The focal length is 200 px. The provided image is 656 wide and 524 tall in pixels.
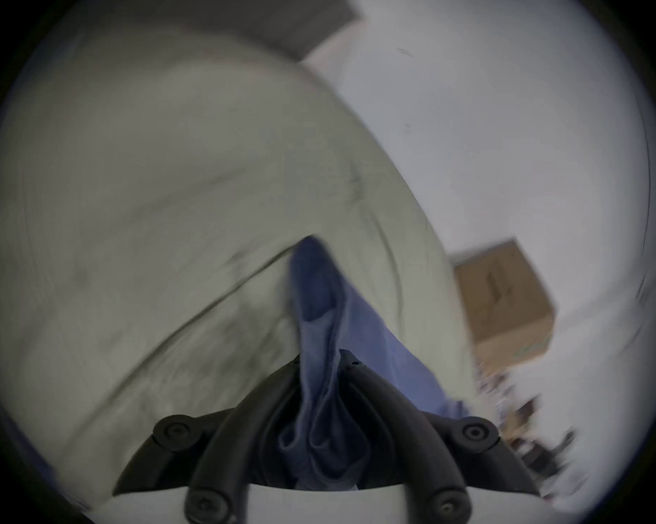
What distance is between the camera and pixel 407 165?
900mm

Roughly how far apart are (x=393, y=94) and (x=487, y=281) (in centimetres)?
110.0

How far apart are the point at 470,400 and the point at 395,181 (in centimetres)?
88.2

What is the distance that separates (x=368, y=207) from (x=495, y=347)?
0.996 meters

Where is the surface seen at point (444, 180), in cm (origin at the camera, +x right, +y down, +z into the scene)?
(60.8, -42.6, 88.7)

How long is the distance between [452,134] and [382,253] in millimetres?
872

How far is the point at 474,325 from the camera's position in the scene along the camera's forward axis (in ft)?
2.699

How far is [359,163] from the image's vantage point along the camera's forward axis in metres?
0.448

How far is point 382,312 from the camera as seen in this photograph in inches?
10.36

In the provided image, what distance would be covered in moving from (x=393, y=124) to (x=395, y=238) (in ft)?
2.394

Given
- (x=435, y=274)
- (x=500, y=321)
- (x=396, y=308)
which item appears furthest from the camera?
(x=500, y=321)

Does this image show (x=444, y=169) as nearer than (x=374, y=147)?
No

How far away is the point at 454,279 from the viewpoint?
104.2cm

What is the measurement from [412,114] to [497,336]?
111.1 centimetres

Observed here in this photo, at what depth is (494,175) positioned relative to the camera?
76.1cm

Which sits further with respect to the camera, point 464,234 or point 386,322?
point 464,234

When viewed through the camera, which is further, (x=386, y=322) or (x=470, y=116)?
(x=470, y=116)

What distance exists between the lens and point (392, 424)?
47 mm

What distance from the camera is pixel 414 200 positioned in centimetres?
89.0

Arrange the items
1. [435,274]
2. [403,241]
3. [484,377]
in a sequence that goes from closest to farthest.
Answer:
[403,241], [435,274], [484,377]

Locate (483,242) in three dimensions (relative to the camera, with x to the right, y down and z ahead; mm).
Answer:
(979, -124, 1030)

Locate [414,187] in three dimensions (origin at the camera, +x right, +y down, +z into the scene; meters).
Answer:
(0.460, -0.399, 0.963)

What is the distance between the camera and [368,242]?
1.016 feet
